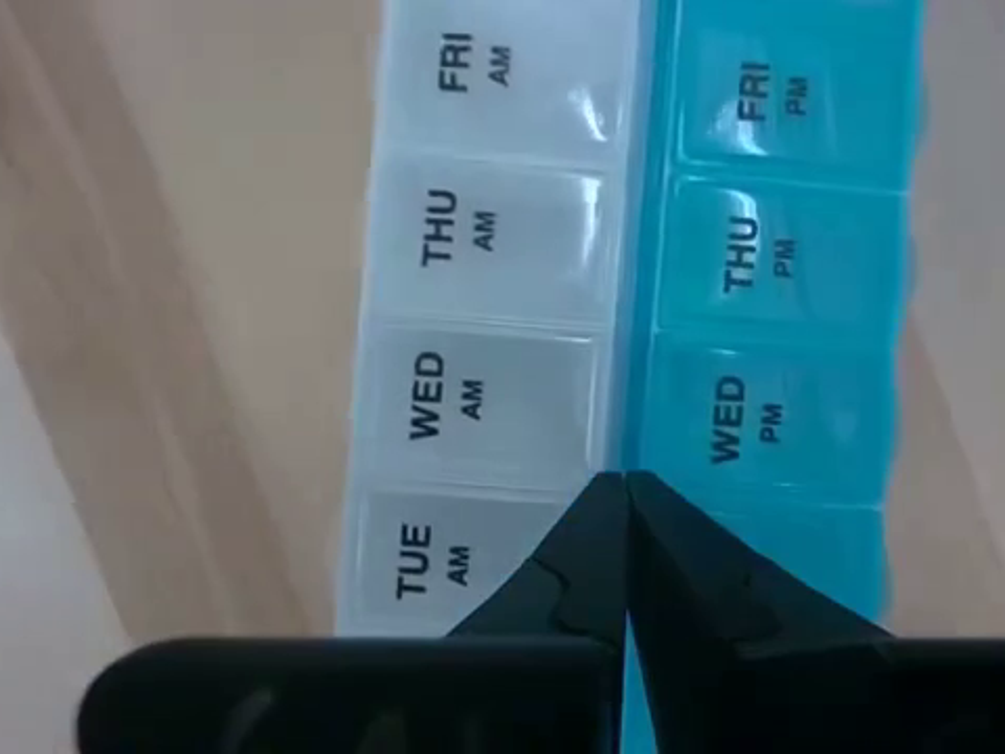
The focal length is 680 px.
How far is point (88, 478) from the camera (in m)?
0.120
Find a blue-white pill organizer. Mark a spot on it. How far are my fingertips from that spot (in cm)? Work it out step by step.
Where the fingertips would meet: pixel (623, 495), depth ≈ 10.9 cm
Blue-white pill organizer: pixel (635, 271), depth ≈ 11.4 cm
Forward = object depth − fingertip depth = 11.4 − 10.9 = 0.5 cm
Right of the fingertips ≈ 0.3 cm
Down from the fingertips ≈ -3.7 cm
Total distance = √(forward² + right² + down²) = √(0.5² + 0.3² + (-3.7)²) = 3.7 cm
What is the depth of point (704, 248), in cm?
11.0
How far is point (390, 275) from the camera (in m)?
0.113
